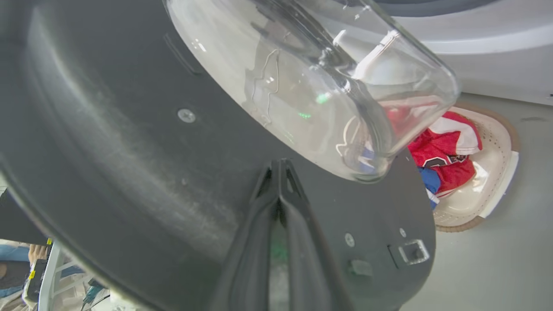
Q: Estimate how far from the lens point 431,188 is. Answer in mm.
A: 460 mm
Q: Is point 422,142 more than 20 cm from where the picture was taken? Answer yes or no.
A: yes
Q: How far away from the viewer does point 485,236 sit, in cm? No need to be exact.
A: 43 cm
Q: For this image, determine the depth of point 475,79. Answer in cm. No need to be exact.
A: 39 cm
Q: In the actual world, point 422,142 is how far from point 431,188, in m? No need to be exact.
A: 0.10 m
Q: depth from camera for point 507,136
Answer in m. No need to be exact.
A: 0.34 m
